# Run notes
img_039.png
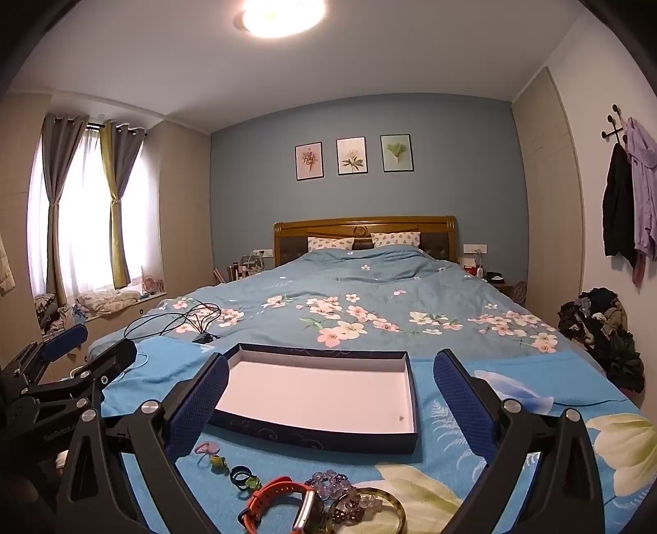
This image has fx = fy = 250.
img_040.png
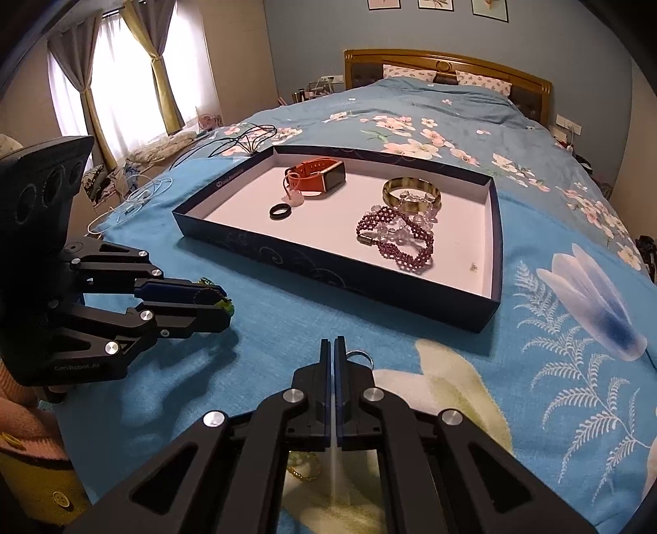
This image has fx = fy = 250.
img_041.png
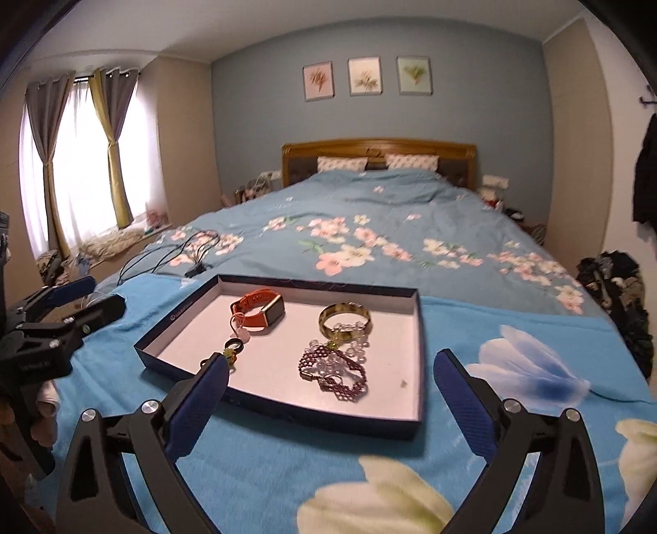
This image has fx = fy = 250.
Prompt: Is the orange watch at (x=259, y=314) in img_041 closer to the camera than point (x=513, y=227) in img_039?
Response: Yes.

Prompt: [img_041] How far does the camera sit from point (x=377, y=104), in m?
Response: 1.8

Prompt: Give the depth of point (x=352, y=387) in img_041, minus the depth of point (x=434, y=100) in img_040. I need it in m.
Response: -0.9

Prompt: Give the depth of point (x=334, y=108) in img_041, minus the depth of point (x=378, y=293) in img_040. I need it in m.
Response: 1.8

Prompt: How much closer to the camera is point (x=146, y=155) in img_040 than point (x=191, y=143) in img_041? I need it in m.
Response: 0.6

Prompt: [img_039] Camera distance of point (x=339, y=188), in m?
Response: 2.4

